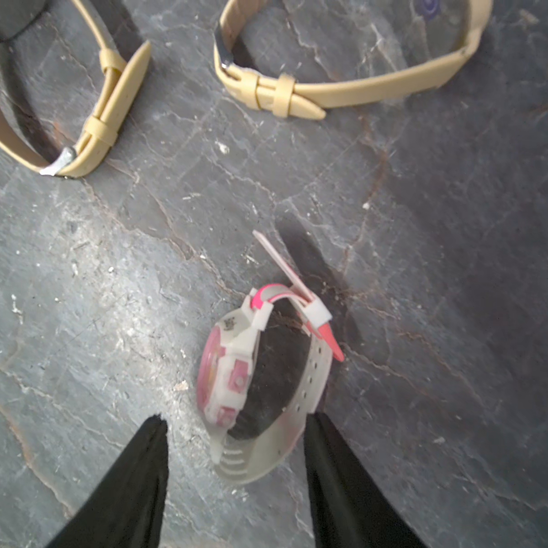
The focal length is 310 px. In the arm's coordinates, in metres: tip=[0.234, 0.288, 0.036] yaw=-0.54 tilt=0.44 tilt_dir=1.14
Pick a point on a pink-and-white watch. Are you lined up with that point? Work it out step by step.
Pink-and-white watch: pixel (221, 374)
Spot straight below the gripper: (239, 402)
Offset right in the image ≈ -0.004 m
Offset up in the image ≈ 0.022 m
Image right, in the arm's axes = (cos(yaw), sin(yaw)) = (cos(-0.54), sin(-0.54)) = (0.858, -0.514)
Image up, in the arm's axes = (-sin(yaw), cos(yaw)) = (0.514, 0.858)
Move = offset right × image right + offset up × image up = -0.004 × (0.858, -0.514) + 0.022 × (0.514, 0.858) = (0.008, 0.021) m
Goal = tip + move = (0.234, 0.288) + (0.008, 0.021) = (0.242, 0.309) m
Distance to move = √(0.008² + 0.021²) = 0.022 m
Lined up (within 0.02 m)? 0.022 ≥ 0.02, so no
